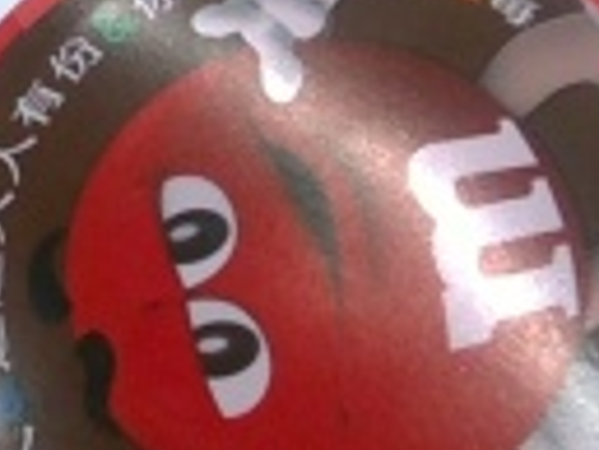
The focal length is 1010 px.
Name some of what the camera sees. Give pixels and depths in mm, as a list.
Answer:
- round tin (341, 331): 77 mm

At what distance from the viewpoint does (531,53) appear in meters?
0.085

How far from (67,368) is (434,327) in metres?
0.028

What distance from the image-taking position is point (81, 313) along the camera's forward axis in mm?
76

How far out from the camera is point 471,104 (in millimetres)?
84

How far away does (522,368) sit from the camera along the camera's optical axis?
3.05 inches

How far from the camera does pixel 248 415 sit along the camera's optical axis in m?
0.075

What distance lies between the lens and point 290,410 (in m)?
0.075

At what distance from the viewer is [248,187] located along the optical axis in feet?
0.262

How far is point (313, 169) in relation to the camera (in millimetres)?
81

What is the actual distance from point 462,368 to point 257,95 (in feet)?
0.088

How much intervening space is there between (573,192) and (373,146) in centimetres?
1.6

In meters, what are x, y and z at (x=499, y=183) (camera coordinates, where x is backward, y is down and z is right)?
(-0.082, -0.003, 0.016)

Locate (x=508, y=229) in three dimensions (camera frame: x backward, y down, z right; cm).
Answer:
(-8.1, 0.0, 1.6)

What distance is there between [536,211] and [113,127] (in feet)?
0.112
